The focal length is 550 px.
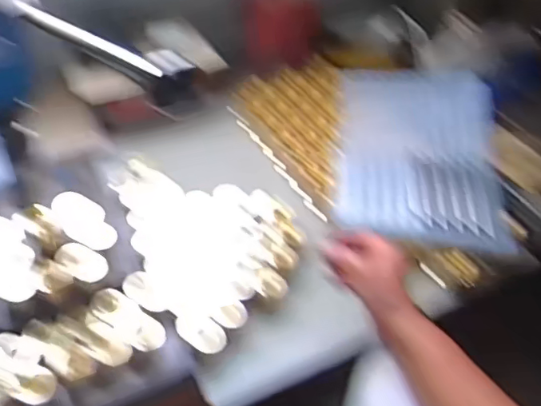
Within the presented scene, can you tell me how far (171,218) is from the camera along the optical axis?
2.567ft

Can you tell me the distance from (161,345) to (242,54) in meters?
0.689

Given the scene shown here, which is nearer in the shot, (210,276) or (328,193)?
(210,276)

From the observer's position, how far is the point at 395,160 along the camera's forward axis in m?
0.865

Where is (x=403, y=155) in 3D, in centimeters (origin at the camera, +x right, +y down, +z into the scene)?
(19.2, -7.6, 87.0)

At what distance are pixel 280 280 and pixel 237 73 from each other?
564mm

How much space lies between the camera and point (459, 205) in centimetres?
80.9

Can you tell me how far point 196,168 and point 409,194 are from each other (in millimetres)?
373

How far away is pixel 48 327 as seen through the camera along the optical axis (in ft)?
2.052

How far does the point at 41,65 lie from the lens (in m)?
0.836

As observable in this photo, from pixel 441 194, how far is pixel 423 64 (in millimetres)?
346

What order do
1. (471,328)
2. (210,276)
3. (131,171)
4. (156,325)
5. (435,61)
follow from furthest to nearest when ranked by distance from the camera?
(435,61) → (471,328) → (131,171) → (210,276) → (156,325)

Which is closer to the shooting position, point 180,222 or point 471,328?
point 180,222

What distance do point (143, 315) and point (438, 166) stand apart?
48.0 centimetres

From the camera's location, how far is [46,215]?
66.3 centimetres

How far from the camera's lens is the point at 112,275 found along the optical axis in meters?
0.668

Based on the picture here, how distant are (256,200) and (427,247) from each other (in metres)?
0.235

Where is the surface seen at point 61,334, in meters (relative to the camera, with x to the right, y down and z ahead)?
(-0.246, 0.153, 0.627)

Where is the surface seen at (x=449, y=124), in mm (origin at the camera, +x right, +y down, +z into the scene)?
(273, -129, 918)

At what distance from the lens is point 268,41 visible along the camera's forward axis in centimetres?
108.4

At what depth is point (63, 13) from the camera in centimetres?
130.9

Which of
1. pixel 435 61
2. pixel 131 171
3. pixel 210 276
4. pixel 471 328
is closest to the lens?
pixel 210 276

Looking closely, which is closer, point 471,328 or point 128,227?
point 128,227
